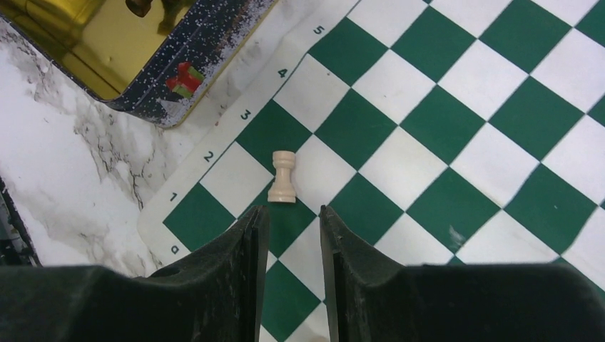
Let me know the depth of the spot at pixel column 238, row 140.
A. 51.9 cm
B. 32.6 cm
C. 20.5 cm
C.
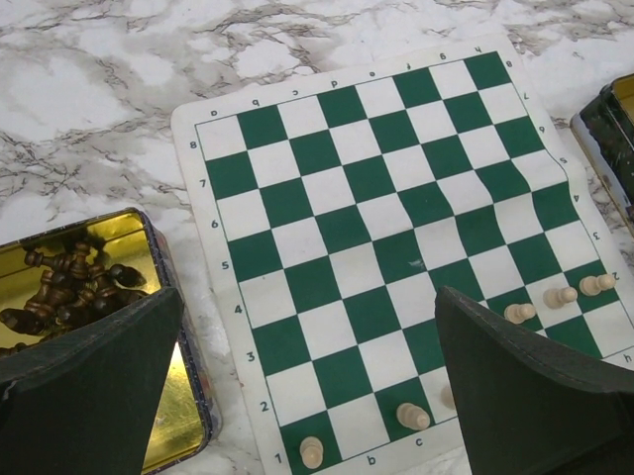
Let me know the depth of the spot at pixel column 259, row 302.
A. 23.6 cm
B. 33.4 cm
B.
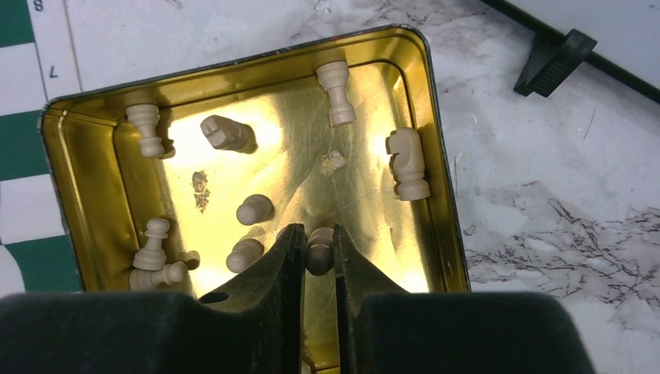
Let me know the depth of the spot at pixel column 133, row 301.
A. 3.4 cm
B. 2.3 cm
A.
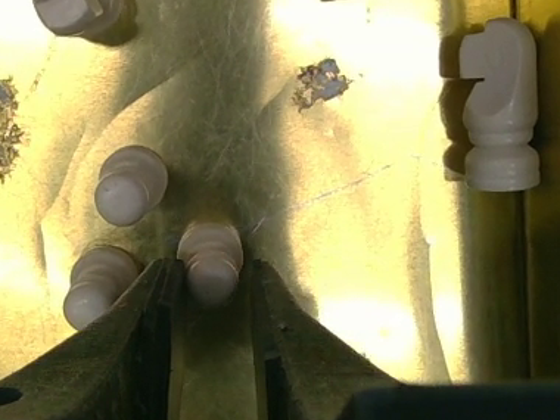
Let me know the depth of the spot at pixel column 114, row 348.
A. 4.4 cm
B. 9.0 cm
B.
